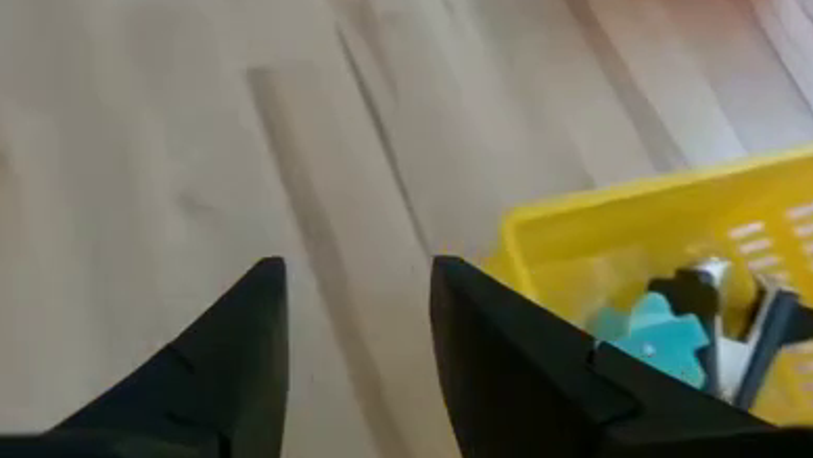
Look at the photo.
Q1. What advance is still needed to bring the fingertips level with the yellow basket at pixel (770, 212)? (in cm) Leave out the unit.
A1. 14.7

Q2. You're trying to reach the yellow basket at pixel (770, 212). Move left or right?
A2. right

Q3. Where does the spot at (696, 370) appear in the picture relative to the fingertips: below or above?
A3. below

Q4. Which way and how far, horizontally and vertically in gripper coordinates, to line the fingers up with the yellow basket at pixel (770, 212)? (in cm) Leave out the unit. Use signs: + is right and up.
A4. [16.9, -4.8]

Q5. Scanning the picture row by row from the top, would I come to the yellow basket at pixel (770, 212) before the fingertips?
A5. yes

